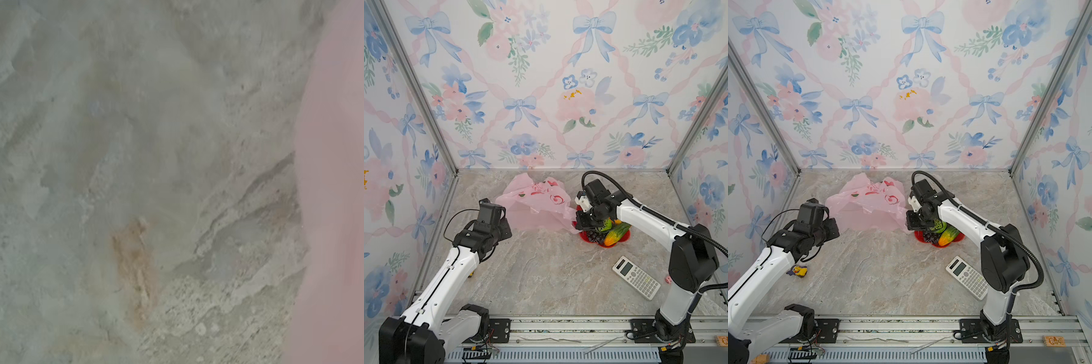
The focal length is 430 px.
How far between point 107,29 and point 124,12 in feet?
0.050

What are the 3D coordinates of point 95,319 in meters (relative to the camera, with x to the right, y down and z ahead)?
(-0.043, 0.070, 0.250)

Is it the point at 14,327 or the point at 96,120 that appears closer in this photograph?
the point at 14,327

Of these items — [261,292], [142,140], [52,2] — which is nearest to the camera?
[261,292]

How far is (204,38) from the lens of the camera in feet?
0.978

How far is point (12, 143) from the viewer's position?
28.5 centimetres

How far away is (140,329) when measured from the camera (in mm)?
245

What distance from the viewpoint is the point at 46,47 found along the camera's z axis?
30.2 cm

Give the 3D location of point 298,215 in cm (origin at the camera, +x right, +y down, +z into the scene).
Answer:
(6.9, 1.8, 25.5)

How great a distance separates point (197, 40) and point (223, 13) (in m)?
0.026

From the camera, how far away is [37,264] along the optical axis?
262 millimetres

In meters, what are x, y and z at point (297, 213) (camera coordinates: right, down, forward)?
(0.069, 0.017, 0.256)

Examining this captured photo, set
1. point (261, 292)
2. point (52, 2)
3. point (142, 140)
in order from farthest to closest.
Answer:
1. point (52, 2)
2. point (142, 140)
3. point (261, 292)

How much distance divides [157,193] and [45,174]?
0.192 feet

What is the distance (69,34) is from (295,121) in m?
0.141

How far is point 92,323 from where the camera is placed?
0.249 meters

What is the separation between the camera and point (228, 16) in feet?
0.993

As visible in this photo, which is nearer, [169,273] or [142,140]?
[169,273]

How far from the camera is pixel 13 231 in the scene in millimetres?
268

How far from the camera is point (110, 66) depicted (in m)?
0.296

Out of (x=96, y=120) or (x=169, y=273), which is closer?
(x=169, y=273)

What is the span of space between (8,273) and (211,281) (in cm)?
10.3

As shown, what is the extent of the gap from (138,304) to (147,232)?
0.038 metres
